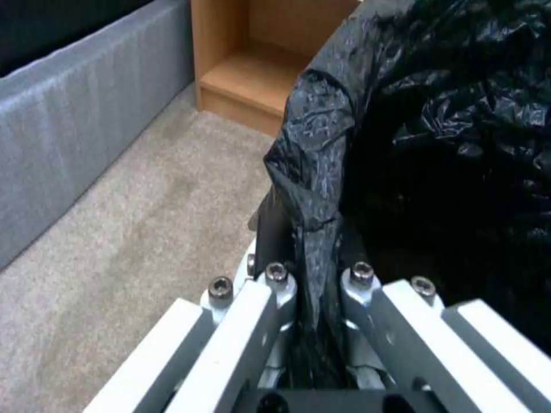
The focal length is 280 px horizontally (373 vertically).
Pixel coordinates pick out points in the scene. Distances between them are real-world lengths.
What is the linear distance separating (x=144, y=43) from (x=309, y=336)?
65.5cm

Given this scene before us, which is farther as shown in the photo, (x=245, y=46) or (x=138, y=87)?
(x=245, y=46)

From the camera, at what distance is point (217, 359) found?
0.217ft

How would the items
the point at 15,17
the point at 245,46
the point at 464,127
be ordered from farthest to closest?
the point at 245,46 > the point at 15,17 > the point at 464,127

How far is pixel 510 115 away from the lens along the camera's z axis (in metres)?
0.17

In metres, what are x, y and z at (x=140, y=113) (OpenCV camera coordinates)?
(-0.301, -0.156, 0.631)

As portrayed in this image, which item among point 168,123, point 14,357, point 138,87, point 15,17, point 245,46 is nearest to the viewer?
point 14,357

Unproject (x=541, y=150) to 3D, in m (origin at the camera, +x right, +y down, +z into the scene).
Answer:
(0.165, -0.025, 0.171)

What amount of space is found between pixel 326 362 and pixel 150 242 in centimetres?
46.4

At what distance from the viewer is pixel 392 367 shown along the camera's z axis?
0.08m

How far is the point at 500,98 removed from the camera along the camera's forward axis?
0.17 m

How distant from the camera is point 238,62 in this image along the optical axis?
2.570 feet

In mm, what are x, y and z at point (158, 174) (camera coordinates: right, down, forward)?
(-245, -49, 590)

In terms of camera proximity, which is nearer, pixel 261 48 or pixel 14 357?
pixel 14 357

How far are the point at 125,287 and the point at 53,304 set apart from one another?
0.317 ft

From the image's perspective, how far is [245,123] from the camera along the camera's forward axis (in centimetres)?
72.8

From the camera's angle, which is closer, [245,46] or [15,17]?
[15,17]

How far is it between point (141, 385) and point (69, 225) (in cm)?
54.0

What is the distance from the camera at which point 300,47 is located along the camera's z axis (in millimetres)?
880

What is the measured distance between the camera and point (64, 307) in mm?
410

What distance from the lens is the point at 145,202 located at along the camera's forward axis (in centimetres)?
54.2

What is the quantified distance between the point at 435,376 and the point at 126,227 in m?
0.54
